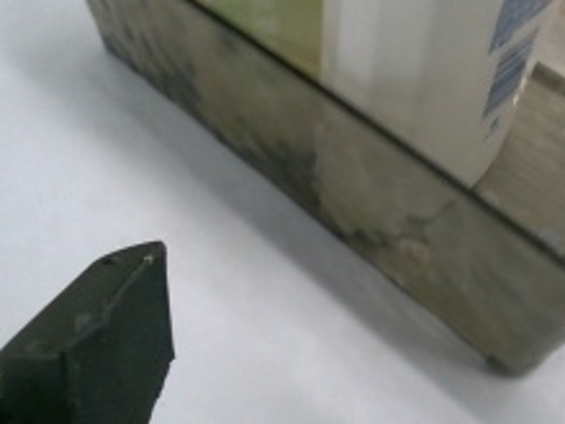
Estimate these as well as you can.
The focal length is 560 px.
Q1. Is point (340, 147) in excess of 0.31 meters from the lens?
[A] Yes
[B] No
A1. [B]

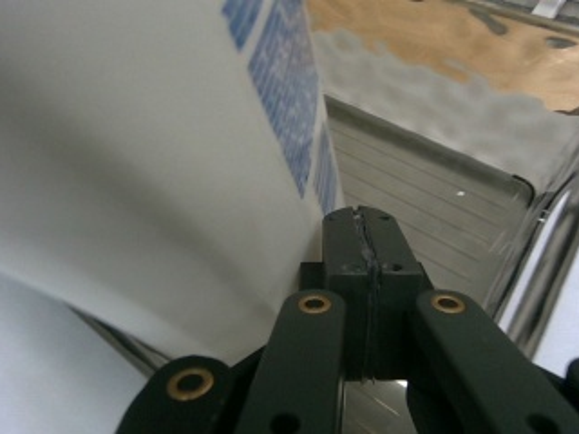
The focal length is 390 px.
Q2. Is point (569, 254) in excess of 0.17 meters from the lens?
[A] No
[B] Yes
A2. [A]

